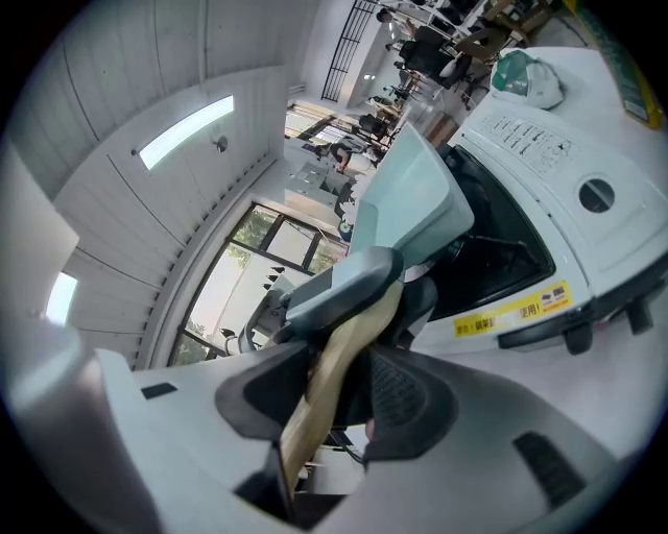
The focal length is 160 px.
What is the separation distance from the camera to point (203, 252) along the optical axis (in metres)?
2.064

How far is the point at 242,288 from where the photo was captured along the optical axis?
2418 mm

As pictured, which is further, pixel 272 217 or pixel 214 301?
pixel 272 217

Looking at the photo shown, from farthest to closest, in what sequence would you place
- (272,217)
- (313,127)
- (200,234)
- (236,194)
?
(313,127)
(272,217)
(236,194)
(200,234)

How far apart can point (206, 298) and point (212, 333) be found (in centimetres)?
58.1

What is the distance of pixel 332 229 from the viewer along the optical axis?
3.067m

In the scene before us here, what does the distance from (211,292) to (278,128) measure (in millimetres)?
3441

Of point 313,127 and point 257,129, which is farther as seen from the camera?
point 313,127

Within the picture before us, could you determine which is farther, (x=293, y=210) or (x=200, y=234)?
(x=293, y=210)

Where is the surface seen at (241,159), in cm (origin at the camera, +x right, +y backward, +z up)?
(-179.2, -231.7, 202.2)

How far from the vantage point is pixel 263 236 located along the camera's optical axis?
9.281 ft

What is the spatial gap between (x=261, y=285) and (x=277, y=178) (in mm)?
2253

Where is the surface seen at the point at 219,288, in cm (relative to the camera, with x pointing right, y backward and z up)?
(-200.2, -228.9, -35.7)

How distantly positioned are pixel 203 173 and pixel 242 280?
1.799 m

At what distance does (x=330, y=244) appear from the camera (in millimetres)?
3242

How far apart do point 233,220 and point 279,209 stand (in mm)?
909

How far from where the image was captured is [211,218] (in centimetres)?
218.2

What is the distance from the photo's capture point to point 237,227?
2694 mm

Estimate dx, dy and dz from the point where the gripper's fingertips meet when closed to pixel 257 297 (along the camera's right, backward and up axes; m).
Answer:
(-1.340, -2.332, -0.457)

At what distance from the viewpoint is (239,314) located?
7.416ft

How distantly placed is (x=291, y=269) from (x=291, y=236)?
71.2cm

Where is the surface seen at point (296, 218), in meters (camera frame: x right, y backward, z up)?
(-0.826, -3.046, 0.990)

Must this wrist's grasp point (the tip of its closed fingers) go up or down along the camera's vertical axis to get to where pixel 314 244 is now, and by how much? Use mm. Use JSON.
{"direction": "up", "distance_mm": 509}

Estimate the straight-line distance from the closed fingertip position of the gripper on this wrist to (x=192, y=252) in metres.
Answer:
2.894

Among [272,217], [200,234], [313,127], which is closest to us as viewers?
[200,234]

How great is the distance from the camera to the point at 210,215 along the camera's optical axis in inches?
86.19
